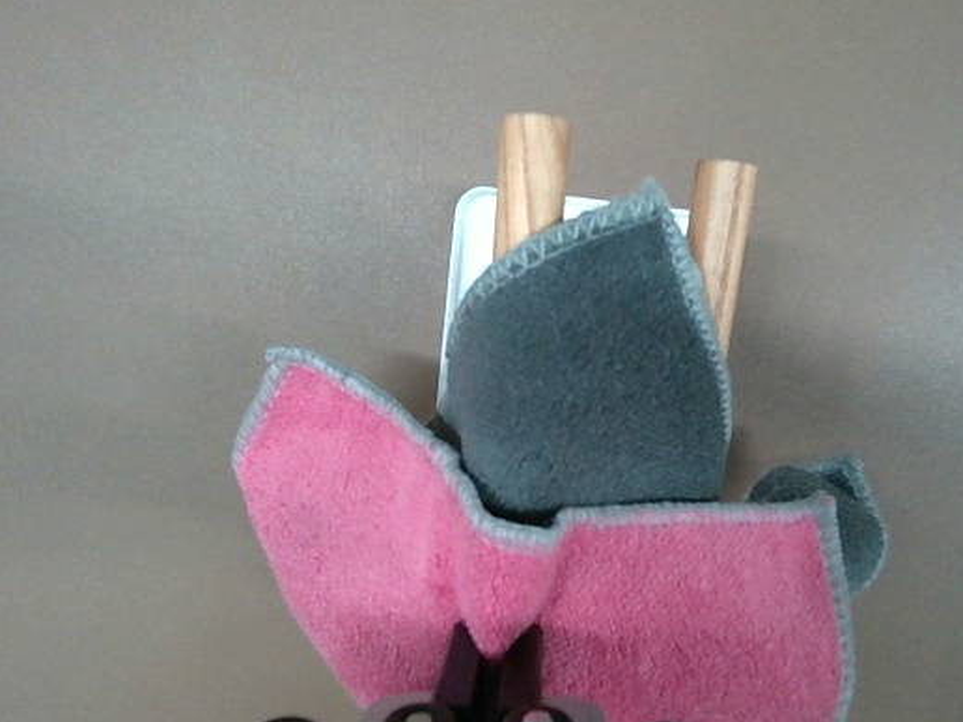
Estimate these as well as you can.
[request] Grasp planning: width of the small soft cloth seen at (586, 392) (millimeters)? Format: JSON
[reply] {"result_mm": 65}
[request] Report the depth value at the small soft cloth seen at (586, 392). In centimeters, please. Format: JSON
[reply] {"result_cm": 15.8}
